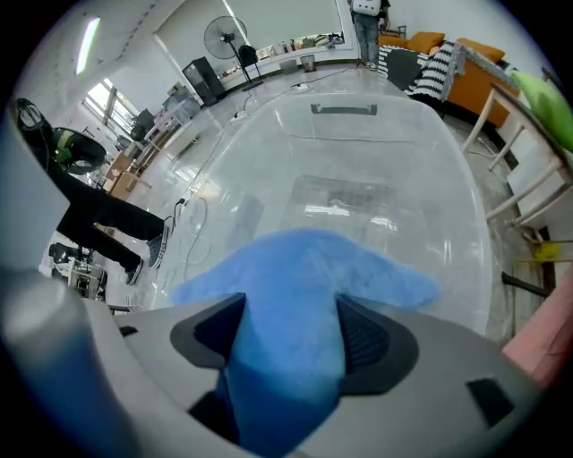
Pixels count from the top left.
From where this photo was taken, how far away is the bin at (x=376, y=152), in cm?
Around 47.6 centimetres
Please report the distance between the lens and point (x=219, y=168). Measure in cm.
Around 23.9 centimetres
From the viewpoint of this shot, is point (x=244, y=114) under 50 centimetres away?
Nope
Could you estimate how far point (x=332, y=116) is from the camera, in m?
Around 0.651 metres
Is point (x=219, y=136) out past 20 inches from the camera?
Yep
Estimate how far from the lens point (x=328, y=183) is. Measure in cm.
Around 48.0 centimetres
